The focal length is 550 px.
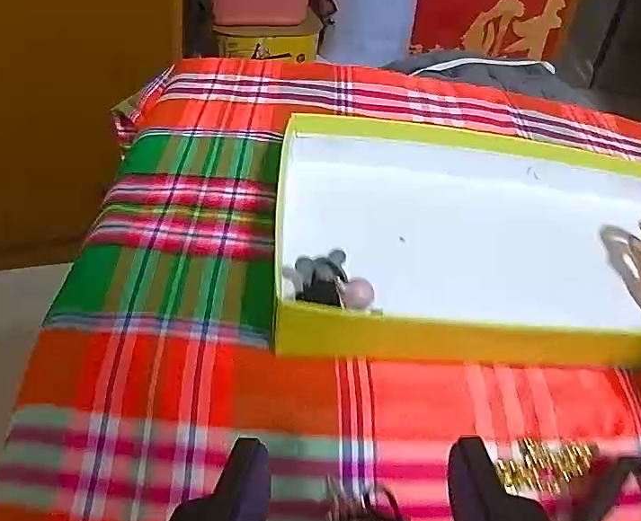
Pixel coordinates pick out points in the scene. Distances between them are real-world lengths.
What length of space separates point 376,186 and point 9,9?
575 mm

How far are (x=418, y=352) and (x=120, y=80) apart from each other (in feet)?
2.086

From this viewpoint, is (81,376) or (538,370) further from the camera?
(538,370)

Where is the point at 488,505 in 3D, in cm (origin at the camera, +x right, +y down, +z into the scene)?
(2.8, 4.2, 8.5)

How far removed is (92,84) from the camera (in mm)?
694

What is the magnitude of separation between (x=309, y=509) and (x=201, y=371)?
0.241 feet

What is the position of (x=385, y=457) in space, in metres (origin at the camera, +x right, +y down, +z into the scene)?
(0.025, 0.077, 0.206)

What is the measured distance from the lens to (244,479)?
0.312ft

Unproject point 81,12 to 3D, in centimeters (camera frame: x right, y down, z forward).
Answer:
(-31.0, -32.2, 61.4)

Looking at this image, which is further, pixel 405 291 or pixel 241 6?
pixel 241 6

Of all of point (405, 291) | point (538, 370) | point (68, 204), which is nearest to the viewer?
point (538, 370)

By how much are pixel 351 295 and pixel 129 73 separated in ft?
1.959

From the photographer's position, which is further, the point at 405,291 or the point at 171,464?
the point at 405,291

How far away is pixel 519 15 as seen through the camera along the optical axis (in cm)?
112.7

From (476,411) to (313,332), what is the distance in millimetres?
78

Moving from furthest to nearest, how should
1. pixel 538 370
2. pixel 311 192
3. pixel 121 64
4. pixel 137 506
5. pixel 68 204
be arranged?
pixel 68 204 → pixel 121 64 → pixel 311 192 → pixel 538 370 → pixel 137 506

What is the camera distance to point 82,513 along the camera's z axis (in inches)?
6.85

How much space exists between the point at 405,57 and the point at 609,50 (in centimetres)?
115.2

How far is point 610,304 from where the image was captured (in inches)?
11.01

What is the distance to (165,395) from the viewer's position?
21.4 centimetres

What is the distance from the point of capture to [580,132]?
42.3 centimetres

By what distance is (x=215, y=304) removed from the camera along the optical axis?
25.2 centimetres

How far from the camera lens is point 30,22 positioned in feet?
1.967
